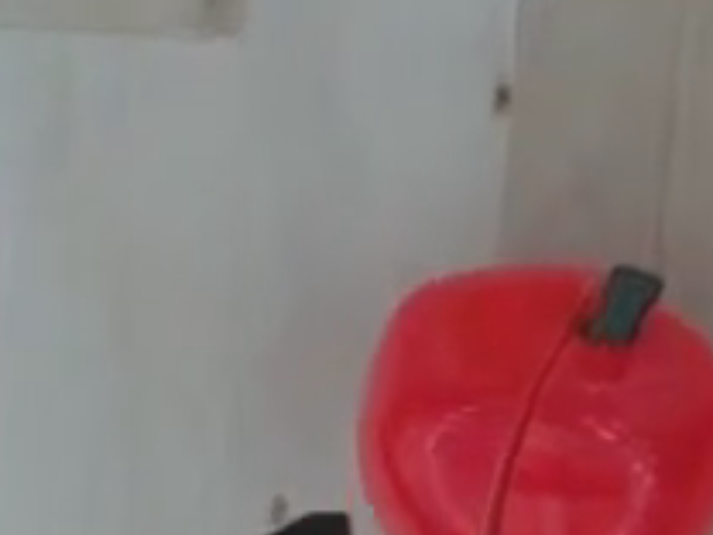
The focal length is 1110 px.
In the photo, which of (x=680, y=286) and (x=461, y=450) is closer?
(x=461, y=450)

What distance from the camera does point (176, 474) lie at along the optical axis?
0.203 m

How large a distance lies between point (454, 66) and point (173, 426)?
79mm

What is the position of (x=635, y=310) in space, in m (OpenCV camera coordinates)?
(0.039, 0.006, 0.152)

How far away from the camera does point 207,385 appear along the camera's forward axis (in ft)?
0.659

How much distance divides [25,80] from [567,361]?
0.352ft

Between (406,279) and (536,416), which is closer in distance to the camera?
(536,416)

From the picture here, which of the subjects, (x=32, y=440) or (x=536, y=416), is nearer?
(x=536, y=416)

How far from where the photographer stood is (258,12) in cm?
19.5

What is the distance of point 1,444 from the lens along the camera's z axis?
0.684 ft

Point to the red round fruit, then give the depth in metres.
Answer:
(553, 457), 0.149 metres

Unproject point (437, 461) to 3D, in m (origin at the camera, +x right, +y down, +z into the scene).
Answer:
(0.011, 0.027, 0.154)

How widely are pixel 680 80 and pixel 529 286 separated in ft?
0.163

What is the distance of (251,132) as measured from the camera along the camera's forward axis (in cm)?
19.7

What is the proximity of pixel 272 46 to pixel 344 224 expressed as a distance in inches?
1.25

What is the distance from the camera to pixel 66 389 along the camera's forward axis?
20.6 cm

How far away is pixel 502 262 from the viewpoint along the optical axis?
19.0 cm

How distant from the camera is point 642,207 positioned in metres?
0.185
